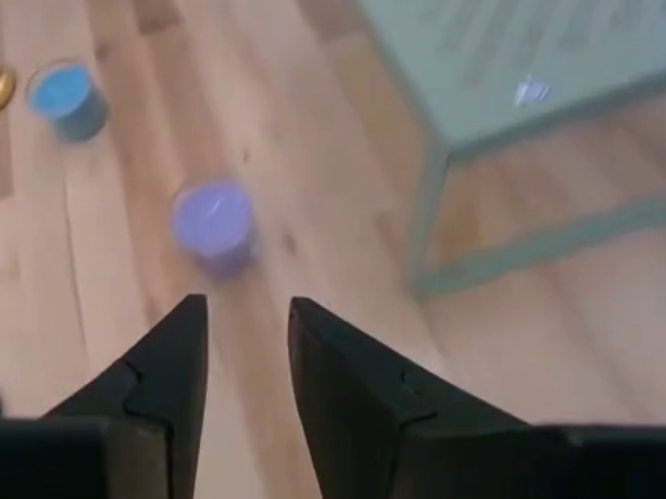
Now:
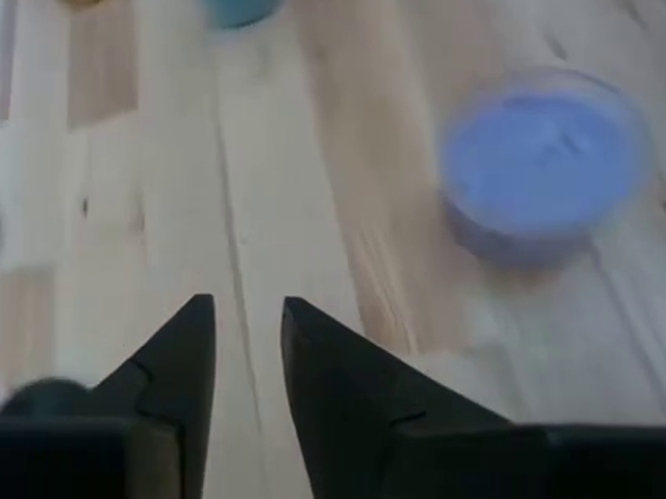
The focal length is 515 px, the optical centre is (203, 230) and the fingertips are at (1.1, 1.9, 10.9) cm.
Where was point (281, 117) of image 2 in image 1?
[104, 199]
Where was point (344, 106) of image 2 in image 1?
[141, 192]
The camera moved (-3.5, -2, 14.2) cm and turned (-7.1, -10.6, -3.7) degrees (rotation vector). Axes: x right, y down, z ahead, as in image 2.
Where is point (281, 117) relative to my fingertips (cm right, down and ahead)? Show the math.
Match in image 1: (104, 199)
Lens distortion: small
Without the rotation = (104, 199) rotated by (7.1, 10.6, 3.7) degrees = (204, 132)
Shift in x = 204 - 281 = -77 px
Pixels from centre = 204 - 203 = 1 px
Depth = (focal length * move right - pixels from centre * move ahead) / shift = (515 * (-3.5) - 1 * 14.2) / (-77) = (-1802.5 - 14.2) / (-77) = -1816.7 / (-77) = 23.6 cm
Right of the camera = (x - centre x) * depth / focal length = (281 - 203) * 23.6 / 515 = 3.6 cm
Down from the camera = (y - centre y) * depth / focal length = (117 - 230) * 23.6 / 515 = -5.2 cm
Offset = (right, down, depth) - fingertips = (3.6, -5.2, 23.6) - (1.1, 1.9, 10.9) = (2.5, -7.1, 12.7) cm
Would closing now pinch that exact spot? no
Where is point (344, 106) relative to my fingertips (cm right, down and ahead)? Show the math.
Match in image 1: (141, 192)
Lens distortion: small
Without the rotation = (141, 192) rotated by (7.1, 10.6, 3.7) degrees = (241, 126)
Shift in x = 241 - 344 = -103 px
Pixels from centre = 241 - 203 = 38 px
Depth = (focal length * move right - pixels from centre * move ahead) / shift = (515 * (-3.5) - 38 * 14.2) / (-103) = (-1802.5 - 539.6) / (-103) = -2342.1 / (-103) = 22.7 cm
Right of the camera = (x - centre x) * depth / focal length = (344 - 203) * 22.7 / 515 = 6.2 cm
Down from the camera = (y - centre y) * depth / focal length = (106 - 230) * 22.7 / 515 = -5.5 cm
Offset = (right, down, depth) - fingertips = (6.2, -5.5, 22.7) - (1.1, 1.9, 10.9) = (5.1, -7.4, 11.8) cm
Would closing now pinch that exact spot? no
